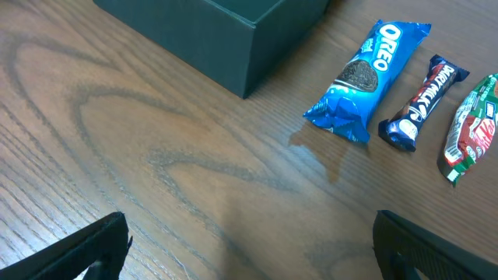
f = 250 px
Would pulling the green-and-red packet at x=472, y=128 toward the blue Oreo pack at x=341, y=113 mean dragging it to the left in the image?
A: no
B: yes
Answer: B: yes
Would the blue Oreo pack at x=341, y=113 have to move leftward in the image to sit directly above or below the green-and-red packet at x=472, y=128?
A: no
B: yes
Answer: A: no
